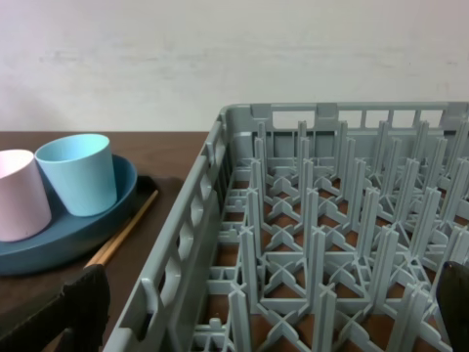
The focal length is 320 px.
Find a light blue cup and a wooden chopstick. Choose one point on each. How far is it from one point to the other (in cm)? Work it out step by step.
Light blue cup: at (87, 160), depth ≈ 34.0 cm
Wooden chopstick: at (110, 245), depth ≈ 33.5 cm
Difference in the image plane ≈ 9.5 cm
Depth difference = 34.0 - 33.5 = 0.5 cm
Total distance = √(difference in the image plane² + depth difference²) = √(9.5² + 0.5²) = 9.5 cm
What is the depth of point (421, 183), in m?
0.431
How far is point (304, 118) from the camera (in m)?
0.497
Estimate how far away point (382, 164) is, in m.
0.454
